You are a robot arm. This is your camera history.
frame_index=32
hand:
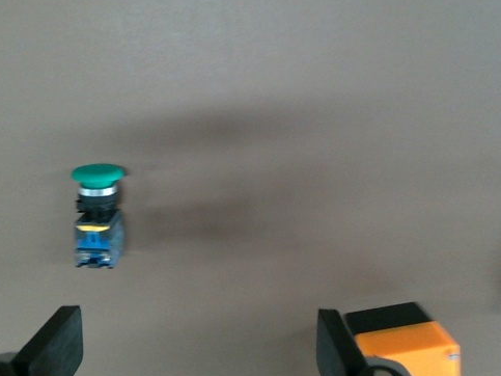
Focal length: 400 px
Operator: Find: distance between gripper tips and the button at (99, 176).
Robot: Something like 7 in.
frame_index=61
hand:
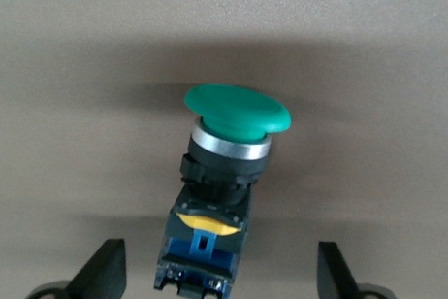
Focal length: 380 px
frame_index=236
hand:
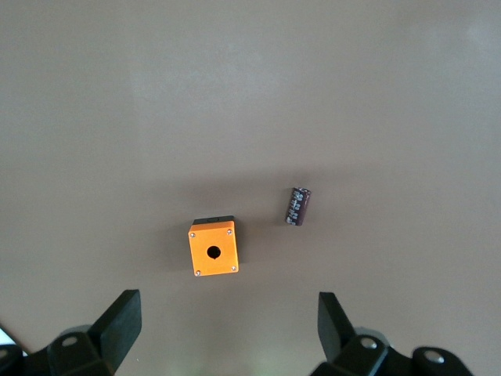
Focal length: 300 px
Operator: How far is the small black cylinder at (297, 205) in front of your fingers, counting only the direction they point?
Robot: Around 14 in to go.
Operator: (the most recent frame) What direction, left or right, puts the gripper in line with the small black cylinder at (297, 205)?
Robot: Going by the photo, right.
